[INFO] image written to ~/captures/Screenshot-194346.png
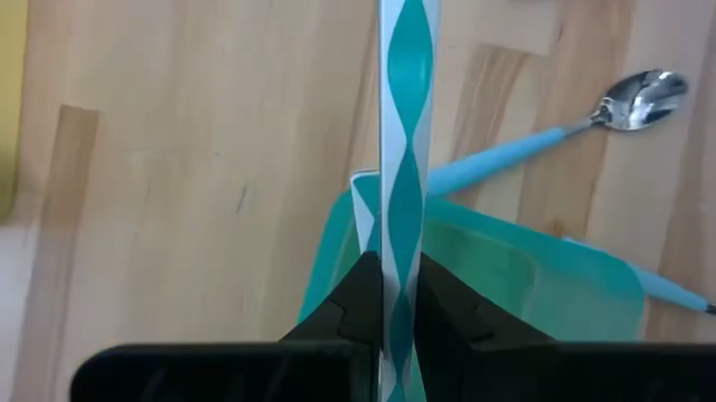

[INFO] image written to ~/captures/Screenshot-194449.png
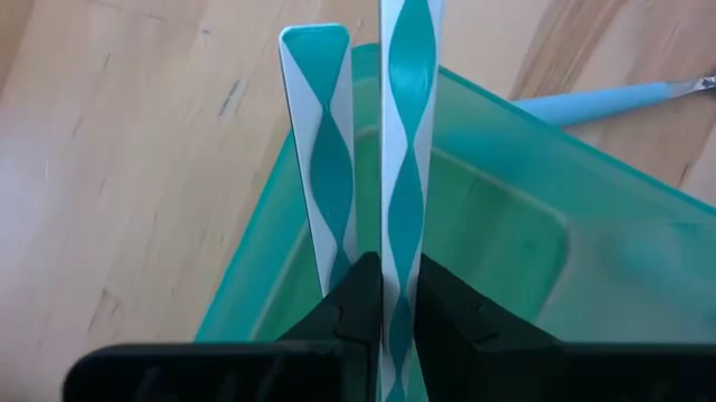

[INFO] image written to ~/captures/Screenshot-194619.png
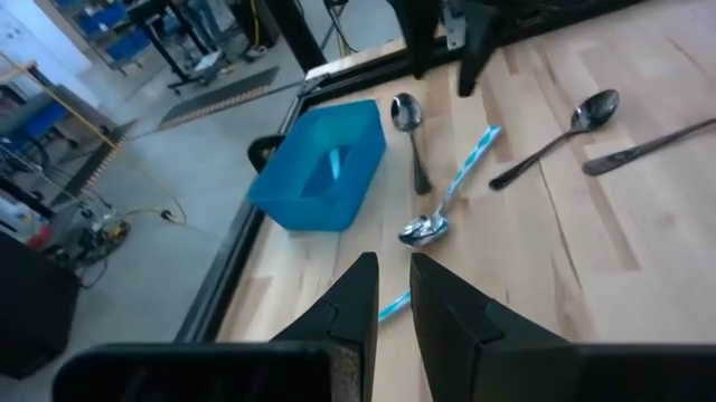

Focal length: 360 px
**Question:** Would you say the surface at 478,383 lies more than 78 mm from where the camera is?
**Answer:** No

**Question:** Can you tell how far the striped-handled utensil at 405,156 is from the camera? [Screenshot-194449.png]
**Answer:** 80 mm

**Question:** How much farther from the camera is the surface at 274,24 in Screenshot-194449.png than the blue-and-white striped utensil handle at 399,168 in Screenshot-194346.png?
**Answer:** 68 mm

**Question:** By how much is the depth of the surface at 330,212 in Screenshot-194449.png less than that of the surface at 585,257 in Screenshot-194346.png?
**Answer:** 107 mm

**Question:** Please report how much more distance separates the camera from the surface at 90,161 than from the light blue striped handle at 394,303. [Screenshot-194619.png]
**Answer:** 3471 mm

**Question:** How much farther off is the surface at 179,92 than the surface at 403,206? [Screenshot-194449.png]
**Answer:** 68 mm

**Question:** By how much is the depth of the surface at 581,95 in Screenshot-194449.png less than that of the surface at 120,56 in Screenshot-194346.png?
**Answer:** 54 mm

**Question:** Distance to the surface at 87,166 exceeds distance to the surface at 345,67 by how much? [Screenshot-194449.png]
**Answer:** 70 mm

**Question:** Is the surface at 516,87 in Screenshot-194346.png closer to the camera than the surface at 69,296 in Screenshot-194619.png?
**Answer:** Yes

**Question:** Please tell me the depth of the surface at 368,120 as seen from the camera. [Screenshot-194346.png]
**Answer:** 202 mm

